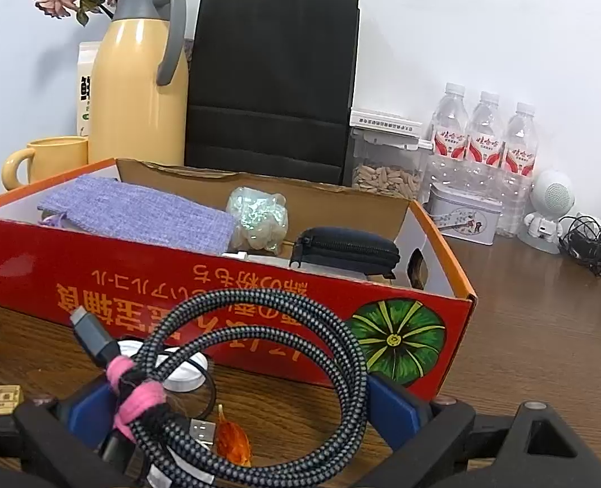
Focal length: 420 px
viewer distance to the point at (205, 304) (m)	0.15
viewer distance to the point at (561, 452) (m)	0.07
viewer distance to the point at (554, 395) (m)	0.25
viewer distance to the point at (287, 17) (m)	0.56
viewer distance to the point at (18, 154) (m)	0.46
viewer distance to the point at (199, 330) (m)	0.22
